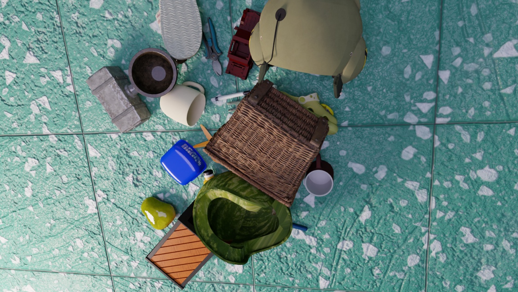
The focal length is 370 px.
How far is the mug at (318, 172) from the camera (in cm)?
97.7
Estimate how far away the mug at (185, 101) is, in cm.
99.9
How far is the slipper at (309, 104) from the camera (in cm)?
94.7
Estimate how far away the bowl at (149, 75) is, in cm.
94.5
